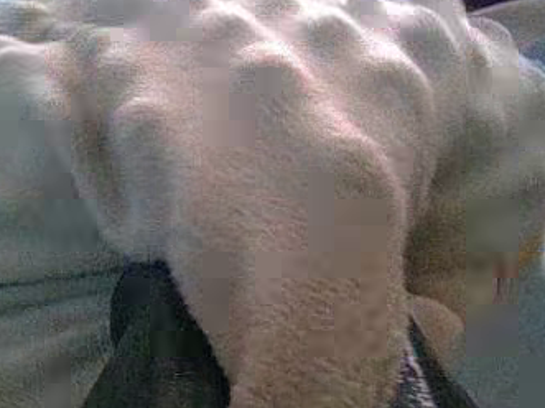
front-most of the point at (512, 185), the point at (377, 92):
point at (377, 92)
dist the point at (135, 175) to the point at (208, 145) (millimeters):
13
3D dist the point at (377, 92) to the point at (236, 199) (millimeters):
34
the point at (135, 175) distance to camera (millimeters):
83
range to the point at (236, 199) (millimeters):
69
